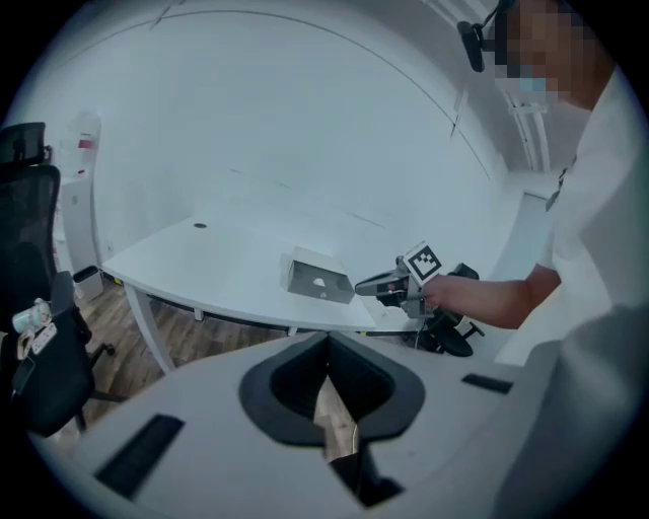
Does the box seen at (316, 280) or the surface at (373, 201) sit farther from the camera?
Answer: The surface at (373, 201).
What distance is the surface at (322, 303) from the camera at?
Answer: About 0.491 m.
Is the surface at (258, 244) in excess of 0.31 m from the lens? True or false?
Answer: True.
quick check: the surface at (337, 124) or the surface at (301, 283) closer to cam?
Answer: The surface at (301, 283).
Estimate the camera's range to the surface at (264, 279).
Answer: About 0.487 m.
What's the depth of the surface at (400, 310) in this frame?
Answer: About 1.386 m.
